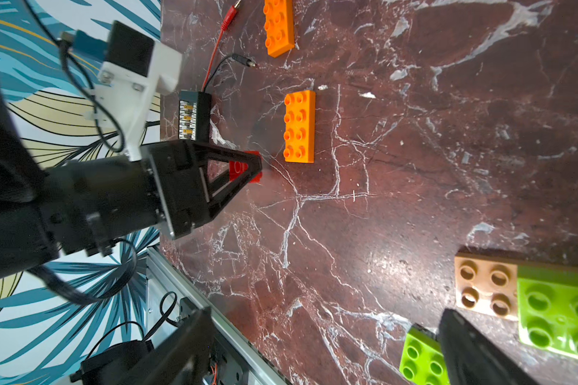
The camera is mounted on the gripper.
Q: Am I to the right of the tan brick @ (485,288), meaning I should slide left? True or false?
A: false
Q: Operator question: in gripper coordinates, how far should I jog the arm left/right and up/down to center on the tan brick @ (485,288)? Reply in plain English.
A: Move 9.7 centimeters right and 3.3 centimeters down.
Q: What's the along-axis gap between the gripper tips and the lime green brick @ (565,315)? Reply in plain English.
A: About 1.4 centimeters.
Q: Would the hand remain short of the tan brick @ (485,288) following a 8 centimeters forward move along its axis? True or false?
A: false
